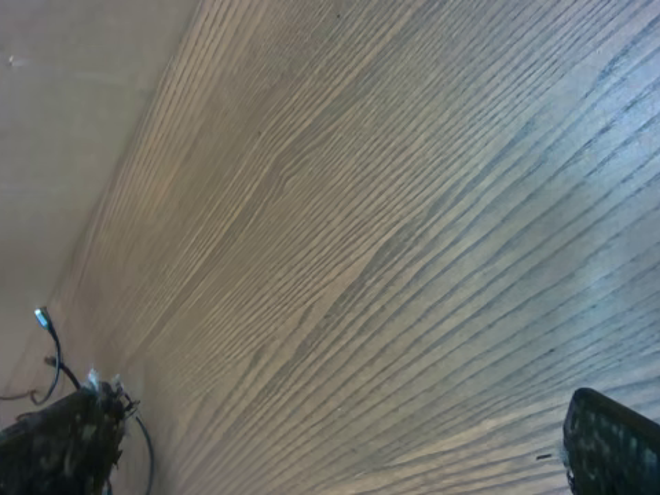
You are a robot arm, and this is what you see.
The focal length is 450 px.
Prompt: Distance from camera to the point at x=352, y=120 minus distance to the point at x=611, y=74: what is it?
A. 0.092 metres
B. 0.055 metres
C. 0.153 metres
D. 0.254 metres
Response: A

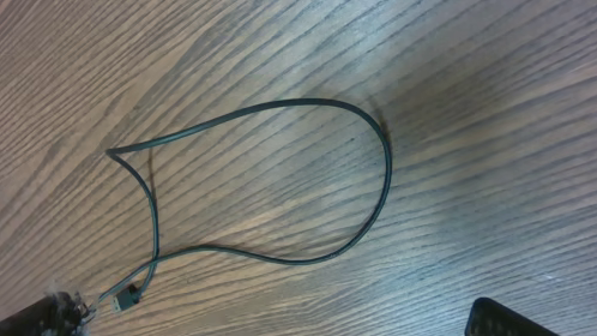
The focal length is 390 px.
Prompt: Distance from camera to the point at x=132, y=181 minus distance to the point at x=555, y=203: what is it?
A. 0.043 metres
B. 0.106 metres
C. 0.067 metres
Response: C

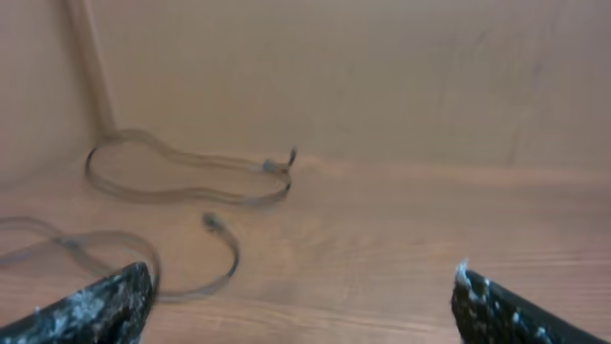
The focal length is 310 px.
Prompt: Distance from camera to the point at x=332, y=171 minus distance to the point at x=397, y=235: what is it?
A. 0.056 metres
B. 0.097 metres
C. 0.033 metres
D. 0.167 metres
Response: D

